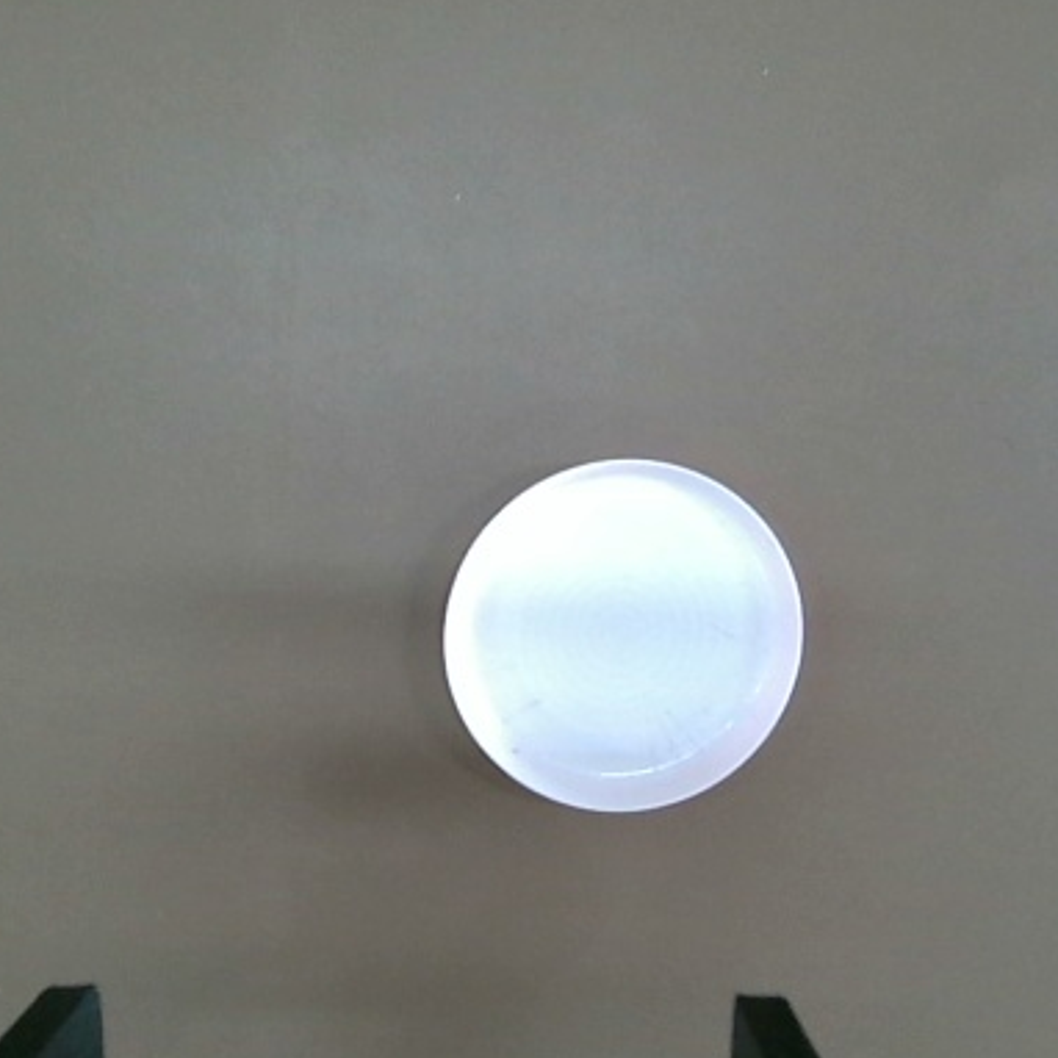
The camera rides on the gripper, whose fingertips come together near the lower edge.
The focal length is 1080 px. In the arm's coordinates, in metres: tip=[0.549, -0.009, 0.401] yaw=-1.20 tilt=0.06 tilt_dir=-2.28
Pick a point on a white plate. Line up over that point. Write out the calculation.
White plate: pixel (621, 638)
Spot straight below the gripper: (445, 618)
Gap right in the image ≈ 0.091 m
Gap up in the image ≈ -0.013 m
Image right, in the arm's axes = (cos(yaw), sin(yaw)) = (cos(-1.20), sin(-1.20)) = (0.362, -0.932)
Image up, in the arm's axes = (-sin(yaw), cos(yaw)) = (0.932, 0.362)
Move = gap right × image right + gap up × image up = 0.091 × (0.362, -0.932) + (-0.013) × (0.932, 0.362) = (0.021, -0.090) m
Goal = tip + move = (0.549, -0.009) + (0.021, -0.090) = (0.570, -0.099) m
Distance to move = √(0.021² + (-0.090)²) = 0.092 m
Lined up already (within 0.02 m)? 0.092 ≥ 0.02, so no
